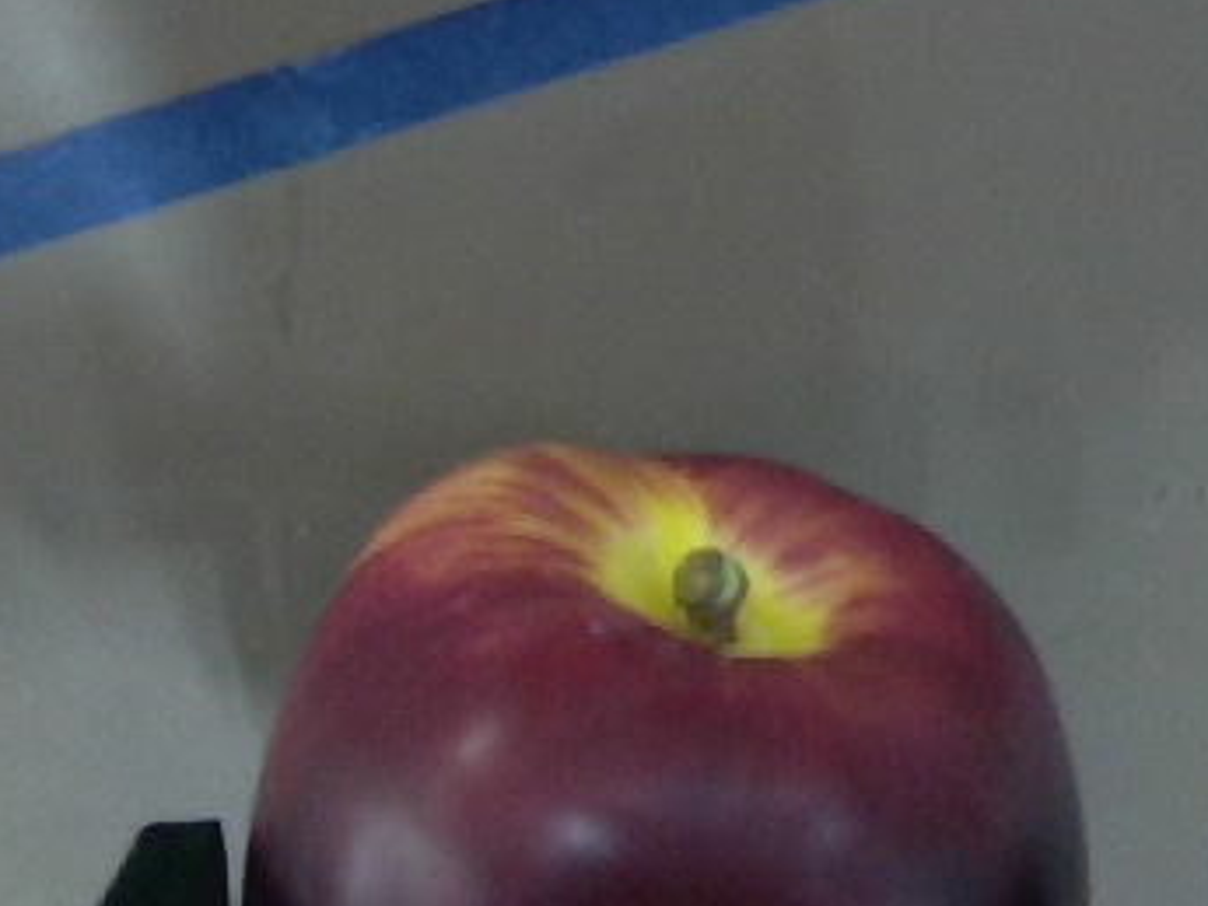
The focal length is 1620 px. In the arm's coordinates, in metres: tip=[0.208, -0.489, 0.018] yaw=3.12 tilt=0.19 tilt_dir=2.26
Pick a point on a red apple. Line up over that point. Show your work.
Red apple: pixel (667, 788)
Spot straight below the gripper: (670, 721)
Offset right in the image ≈ -0.010 m
Offset up in the image ≈ 0.027 m, after correcting for the viewing angle (in raw pixels, the point is below the landing spot)
Image right, in the arm's axes = (cos(yaw), sin(yaw)) = (cos(3.12), sin(3.12)) = (-1.000, 0.022)
Image up, in the arm's axes = (-sin(yaw), cos(yaw)) = (-0.022, -1.000)
Move = offset right · image right + offset up · image up = -0.010 · (-1.000, 0.022) + 0.027 · (-0.022, -1.000) = (0.009, -0.027) m
Target = tip + move = (0.208, -0.489) + (0.009, -0.027) = (0.217, -0.516) m
Distance to move = √(0.009² + (-0.027)²) = 0.028 m
Lined up before the move (within 0.02 m)? 0.028 ≥ 0.02, so no
